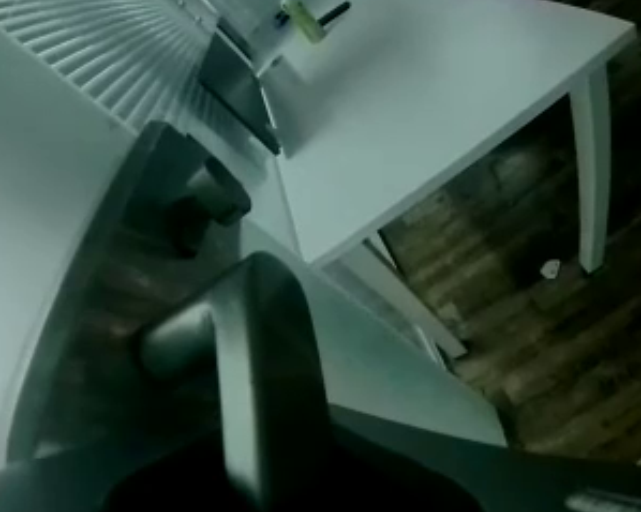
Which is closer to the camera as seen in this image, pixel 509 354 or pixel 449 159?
pixel 449 159

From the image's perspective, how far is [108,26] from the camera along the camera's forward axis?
16.22 inches

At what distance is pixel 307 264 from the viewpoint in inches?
18.15

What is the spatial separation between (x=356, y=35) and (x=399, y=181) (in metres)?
0.61

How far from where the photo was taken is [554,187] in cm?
99.5

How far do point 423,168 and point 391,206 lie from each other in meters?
0.07

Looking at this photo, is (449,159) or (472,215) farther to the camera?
(472,215)

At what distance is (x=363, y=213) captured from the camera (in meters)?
0.45

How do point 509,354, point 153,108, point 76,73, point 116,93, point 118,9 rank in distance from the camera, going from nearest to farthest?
point 76,73 < point 116,93 < point 153,108 < point 118,9 < point 509,354

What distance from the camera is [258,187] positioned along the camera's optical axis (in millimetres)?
519

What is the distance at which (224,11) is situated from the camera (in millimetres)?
1932

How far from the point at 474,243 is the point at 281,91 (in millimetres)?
822

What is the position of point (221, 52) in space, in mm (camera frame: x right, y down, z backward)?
(-276, -598, -814)

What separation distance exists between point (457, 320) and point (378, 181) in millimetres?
717

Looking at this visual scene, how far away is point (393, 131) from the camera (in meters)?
0.50

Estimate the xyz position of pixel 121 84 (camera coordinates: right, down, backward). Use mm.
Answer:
(-262, -231, -350)

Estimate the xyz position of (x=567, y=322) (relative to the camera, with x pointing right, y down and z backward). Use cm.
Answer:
(68.6, 18.5, -79.3)

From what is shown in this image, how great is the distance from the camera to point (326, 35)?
3.092 feet

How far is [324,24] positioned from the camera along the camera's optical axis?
3.342 feet

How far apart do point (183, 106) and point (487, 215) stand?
1.05m

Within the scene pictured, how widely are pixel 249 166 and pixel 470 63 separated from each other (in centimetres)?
41.2

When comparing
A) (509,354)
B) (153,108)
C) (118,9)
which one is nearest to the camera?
(153,108)

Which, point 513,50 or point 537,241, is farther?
point 537,241
